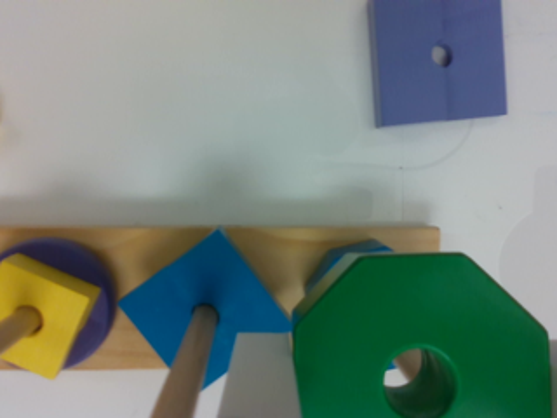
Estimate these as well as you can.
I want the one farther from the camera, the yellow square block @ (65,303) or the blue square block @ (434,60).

The blue square block.

